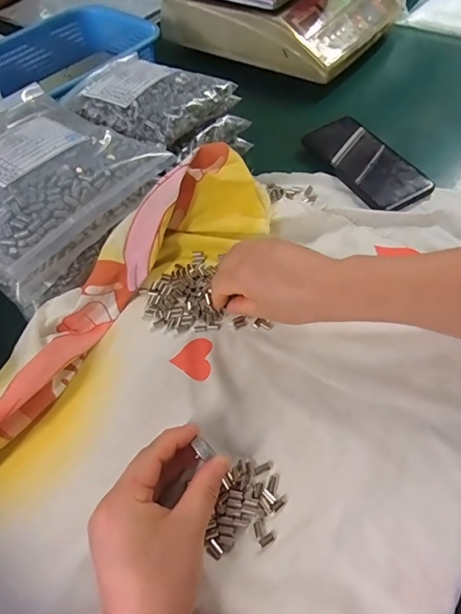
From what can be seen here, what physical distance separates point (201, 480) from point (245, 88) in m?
0.646

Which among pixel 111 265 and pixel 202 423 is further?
pixel 111 265

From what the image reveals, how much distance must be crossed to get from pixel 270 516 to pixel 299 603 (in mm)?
52

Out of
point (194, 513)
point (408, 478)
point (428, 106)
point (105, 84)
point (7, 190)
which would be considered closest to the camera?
point (194, 513)

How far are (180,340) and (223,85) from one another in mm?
302

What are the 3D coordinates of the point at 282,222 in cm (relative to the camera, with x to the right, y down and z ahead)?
(5.5, -9.0, 43.2)

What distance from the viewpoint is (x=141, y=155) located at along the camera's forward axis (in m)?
0.397

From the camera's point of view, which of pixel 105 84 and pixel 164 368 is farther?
pixel 105 84

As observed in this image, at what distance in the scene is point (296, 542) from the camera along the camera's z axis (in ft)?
0.906

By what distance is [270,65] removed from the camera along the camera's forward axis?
0.621 m

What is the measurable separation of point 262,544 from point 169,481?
76 mm

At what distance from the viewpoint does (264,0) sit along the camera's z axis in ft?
1.865

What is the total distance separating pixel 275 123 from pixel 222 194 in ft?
1.195

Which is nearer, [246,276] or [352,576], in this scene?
[352,576]

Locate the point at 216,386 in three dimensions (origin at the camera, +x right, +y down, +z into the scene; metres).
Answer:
(-0.012, 0.068, 0.346)

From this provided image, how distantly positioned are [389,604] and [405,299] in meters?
0.198

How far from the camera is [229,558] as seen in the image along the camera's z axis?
0.901 feet

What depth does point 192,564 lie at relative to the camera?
0.760 feet

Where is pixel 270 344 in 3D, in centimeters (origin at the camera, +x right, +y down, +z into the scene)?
(3.6, 3.4, 36.9)

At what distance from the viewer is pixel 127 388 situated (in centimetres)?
35.4

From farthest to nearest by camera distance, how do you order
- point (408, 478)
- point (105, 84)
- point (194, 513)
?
point (105, 84) → point (408, 478) → point (194, 513)

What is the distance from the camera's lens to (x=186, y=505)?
24.8cm

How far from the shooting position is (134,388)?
0.354 m
